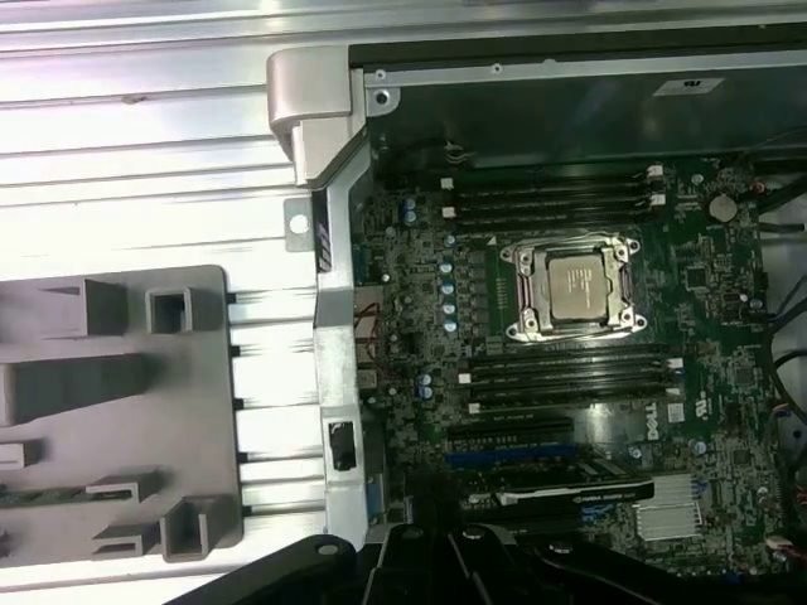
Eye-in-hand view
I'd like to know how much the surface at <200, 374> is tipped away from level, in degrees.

3

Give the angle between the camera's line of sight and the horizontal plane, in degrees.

87

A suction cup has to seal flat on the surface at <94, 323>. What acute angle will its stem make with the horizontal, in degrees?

7

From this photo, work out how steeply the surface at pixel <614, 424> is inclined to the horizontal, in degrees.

1

